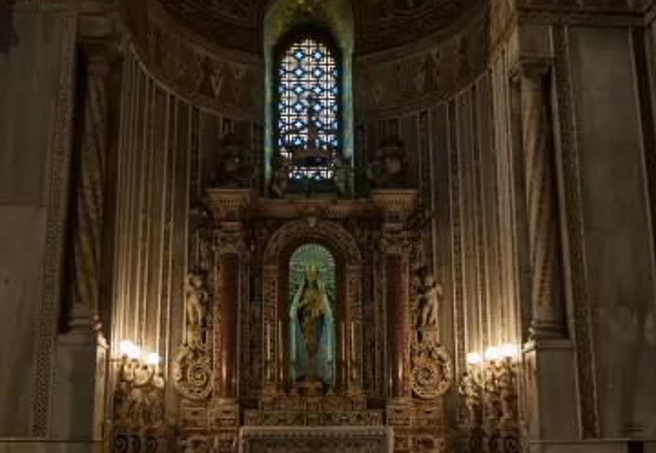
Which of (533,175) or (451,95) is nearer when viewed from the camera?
(533,175)

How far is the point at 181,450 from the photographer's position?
11.9 meters

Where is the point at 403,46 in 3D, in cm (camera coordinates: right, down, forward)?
(134, -322, 1457)

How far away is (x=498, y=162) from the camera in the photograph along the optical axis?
11.9 m

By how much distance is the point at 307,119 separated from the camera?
1487 centimetres

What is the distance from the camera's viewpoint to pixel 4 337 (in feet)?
29.5

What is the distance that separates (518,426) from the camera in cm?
1030

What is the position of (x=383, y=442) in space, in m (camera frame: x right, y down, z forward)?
(0.83, 3.25, 11.75)

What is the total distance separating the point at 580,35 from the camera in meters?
10.9

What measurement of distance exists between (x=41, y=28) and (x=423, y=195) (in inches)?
265

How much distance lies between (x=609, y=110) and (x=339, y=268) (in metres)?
5.09

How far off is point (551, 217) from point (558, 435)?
2745mm

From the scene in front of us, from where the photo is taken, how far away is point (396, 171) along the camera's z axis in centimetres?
1364

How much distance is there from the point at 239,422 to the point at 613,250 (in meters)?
6.13

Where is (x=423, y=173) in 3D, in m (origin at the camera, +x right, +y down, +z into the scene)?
(1.64, -0.90, 13.90)

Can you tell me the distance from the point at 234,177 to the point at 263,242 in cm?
123

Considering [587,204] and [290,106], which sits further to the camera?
[290,106]

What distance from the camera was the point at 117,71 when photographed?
10.5 m

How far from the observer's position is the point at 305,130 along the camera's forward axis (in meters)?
14.8

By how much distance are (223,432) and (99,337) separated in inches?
142

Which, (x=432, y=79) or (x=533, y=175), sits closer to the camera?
(x=533, y=175)
